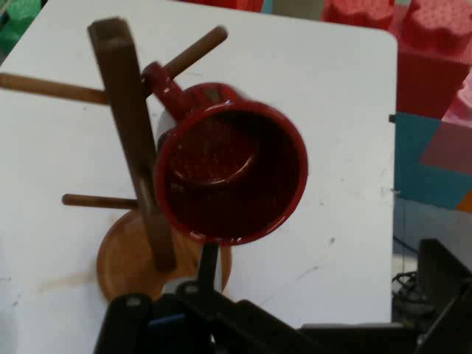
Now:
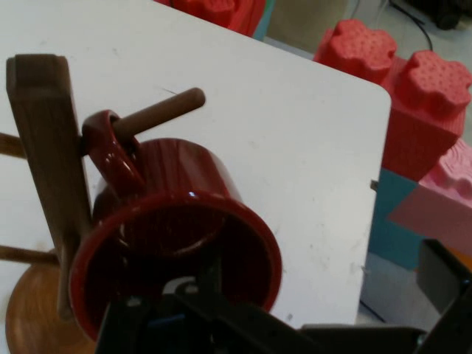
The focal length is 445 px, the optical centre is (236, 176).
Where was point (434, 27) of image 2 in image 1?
out of view
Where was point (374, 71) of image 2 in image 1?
[378, 21]
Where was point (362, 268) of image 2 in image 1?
[391, 190]
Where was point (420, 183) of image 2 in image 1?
[442, 120]
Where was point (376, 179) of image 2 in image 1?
[394, 113]
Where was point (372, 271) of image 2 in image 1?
[413, 216]
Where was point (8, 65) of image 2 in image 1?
[87, 30]
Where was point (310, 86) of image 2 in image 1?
[319, 43]
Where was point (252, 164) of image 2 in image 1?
hidden
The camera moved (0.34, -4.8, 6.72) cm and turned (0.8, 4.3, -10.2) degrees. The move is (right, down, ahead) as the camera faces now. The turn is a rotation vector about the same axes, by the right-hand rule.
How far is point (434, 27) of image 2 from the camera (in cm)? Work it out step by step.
Match in image 1: out of view, so can't triangulate
Depth: about 180.3 cm
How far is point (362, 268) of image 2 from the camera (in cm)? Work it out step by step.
Match in image 1: (391, 190)
Lens distortion: small
Corrected for the turn = (391, 190) rotated by (-0.8, -4.3, 10.2) degrees = (349, 220)
Disparity in y = 220 - 268 = -48 px
Pixels from centre = 220 - 176 = 44 px
Depth = (focal length * move down - pixels from centre * move ahead) / disparity = (445 * (-4.8) - 44 * 6.72) / (-48) = (-2136 - 295.68) / (-48) = -2431.68 / (-48) = 50.7 cm
